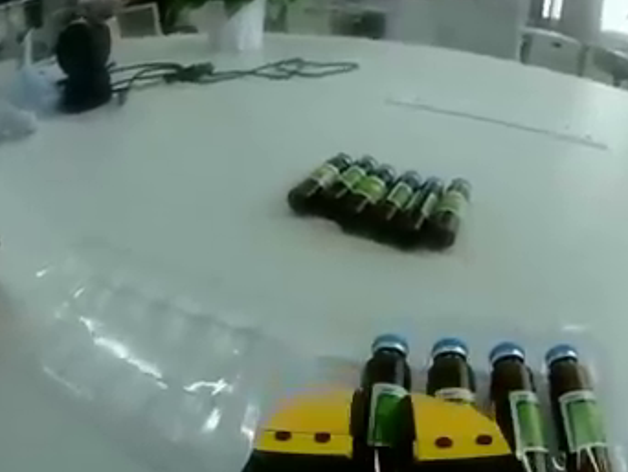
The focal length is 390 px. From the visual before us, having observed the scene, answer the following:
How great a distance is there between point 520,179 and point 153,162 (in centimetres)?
33.1

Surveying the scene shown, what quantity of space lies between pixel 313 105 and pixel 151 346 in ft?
1.181

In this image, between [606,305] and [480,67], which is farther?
[480,67]

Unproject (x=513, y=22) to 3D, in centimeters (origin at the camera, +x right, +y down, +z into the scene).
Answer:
(75.3, -84.3, 120.5)

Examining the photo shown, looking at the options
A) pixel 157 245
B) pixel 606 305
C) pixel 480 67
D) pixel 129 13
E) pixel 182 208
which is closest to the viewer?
pixel 606 305

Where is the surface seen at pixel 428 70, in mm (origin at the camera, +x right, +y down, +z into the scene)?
(201, -301, 635)

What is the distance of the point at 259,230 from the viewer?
0.245m

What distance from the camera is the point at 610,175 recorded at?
30.1 centimetres

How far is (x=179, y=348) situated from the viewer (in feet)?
0.559

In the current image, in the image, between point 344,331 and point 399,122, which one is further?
point 399,122

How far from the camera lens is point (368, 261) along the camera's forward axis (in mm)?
217

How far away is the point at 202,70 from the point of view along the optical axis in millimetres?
600

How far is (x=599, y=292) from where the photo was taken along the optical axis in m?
0.179

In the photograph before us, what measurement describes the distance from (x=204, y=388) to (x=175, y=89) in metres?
0.525

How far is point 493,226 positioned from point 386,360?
0.507 ft

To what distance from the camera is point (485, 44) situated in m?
1.276

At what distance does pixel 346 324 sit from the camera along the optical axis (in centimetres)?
18.0

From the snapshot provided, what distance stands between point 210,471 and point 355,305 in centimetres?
10.6

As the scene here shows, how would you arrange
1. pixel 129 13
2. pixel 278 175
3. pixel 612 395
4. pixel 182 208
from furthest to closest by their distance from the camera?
pixel 129 13
pixel 278 175
pixel 182 208
pixel 612 395

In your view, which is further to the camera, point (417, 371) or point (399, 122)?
point (399, 122)

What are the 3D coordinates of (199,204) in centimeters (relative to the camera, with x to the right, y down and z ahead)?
(-8.4, -2.1, 27.4)

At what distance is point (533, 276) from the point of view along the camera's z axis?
7.78 inches

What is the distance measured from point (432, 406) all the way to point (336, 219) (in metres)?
0.168
